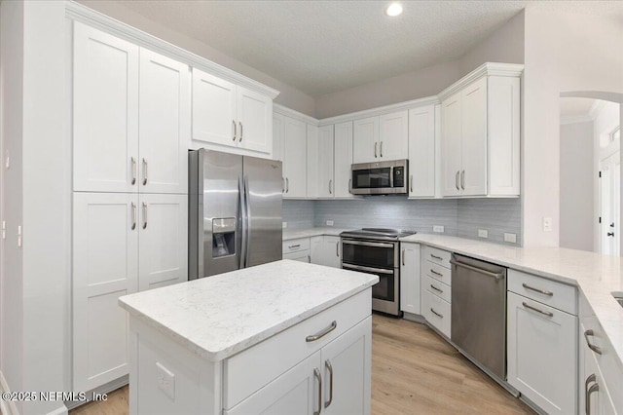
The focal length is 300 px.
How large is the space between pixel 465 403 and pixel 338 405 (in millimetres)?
1257

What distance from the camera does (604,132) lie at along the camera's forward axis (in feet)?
15.3

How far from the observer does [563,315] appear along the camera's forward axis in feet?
5.37

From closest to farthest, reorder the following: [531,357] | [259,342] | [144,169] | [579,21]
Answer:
[259,342], [531,357], [144,169], [579,21]

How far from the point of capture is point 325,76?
4.06 m

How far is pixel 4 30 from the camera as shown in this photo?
2039mm

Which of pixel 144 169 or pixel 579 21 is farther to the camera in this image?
pixel 579 21

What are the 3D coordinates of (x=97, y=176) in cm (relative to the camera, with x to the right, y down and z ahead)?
(-140, -20, 196)

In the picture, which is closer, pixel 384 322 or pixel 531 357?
pixel 531 357

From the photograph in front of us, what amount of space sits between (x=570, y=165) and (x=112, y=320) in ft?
24.0

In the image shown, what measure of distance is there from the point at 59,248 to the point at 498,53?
392 cm

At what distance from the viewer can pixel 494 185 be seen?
8.63ft

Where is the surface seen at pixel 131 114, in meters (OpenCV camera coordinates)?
(-1.28, -0.66, 2.12)

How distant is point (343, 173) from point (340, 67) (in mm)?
1359

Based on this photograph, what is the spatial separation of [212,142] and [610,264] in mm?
3030

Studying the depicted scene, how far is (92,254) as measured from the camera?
1942mm

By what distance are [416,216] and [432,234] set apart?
0.31m

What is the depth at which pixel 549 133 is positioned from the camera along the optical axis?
261cm

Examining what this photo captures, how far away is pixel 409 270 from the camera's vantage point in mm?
3285

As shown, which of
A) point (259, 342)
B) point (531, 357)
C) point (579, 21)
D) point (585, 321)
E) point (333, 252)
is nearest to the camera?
point (259, 342)

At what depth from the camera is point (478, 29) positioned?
2945mm

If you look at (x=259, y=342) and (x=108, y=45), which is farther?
(x=108, y=45)

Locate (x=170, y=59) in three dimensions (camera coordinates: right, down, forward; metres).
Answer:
(-1.11, -1.17, 2.36)
